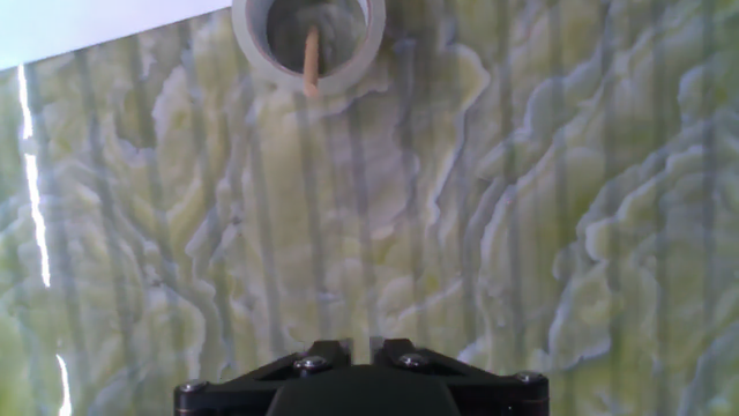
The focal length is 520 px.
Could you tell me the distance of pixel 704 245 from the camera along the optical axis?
0.43 metres

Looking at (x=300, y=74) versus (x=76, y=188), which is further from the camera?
(x=76, y=188)

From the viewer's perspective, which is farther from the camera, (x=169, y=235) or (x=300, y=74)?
(x=169, y=235)

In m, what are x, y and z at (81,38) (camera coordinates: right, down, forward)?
(-0.219, -0.124, 0.394)

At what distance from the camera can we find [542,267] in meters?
0.43

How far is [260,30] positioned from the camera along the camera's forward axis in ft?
1.21

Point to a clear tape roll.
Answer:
(251, 44)

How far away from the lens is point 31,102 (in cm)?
40.0

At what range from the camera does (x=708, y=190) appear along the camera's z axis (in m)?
0.42

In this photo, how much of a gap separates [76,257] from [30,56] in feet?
0.52

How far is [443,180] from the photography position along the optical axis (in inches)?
16.35

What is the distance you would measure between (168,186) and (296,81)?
5.68 inches

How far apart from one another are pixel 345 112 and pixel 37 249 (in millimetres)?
268

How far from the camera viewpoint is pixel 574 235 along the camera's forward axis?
16.66 inches

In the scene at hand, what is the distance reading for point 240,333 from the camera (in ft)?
1.41

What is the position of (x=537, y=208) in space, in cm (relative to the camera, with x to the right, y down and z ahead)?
(13.2, 0.4, 42.0)

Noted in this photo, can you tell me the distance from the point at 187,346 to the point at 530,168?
0.31m

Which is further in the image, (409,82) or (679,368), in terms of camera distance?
(679,368)
